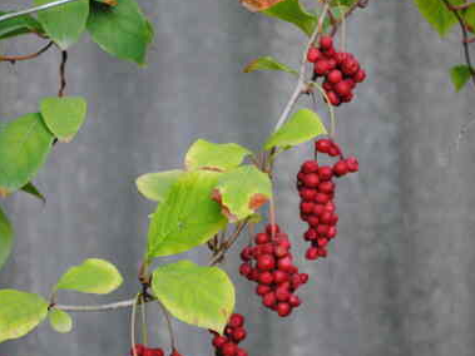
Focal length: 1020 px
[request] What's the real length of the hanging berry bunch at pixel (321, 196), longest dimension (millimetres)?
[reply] 78 millimetres
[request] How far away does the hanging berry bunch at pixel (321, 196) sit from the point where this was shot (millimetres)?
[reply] 648 millimetres
